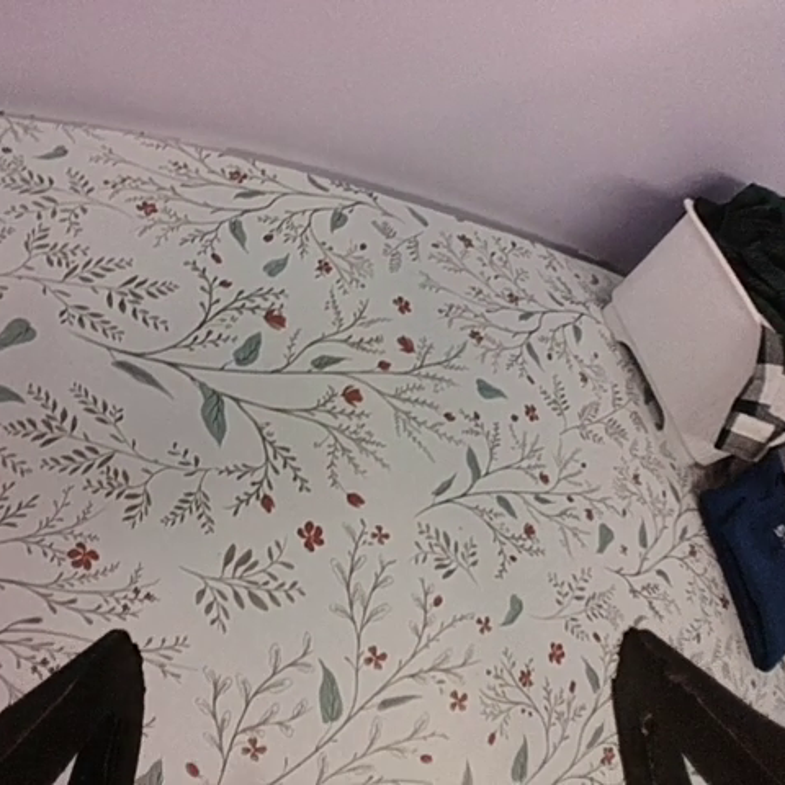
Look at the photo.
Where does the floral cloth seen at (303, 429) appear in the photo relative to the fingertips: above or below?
above

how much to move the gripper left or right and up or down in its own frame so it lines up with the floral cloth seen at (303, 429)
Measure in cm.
4.7cm left / 8.5cm down

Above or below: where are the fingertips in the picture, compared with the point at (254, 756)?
above

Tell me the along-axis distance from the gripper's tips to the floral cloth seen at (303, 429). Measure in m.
0.236m

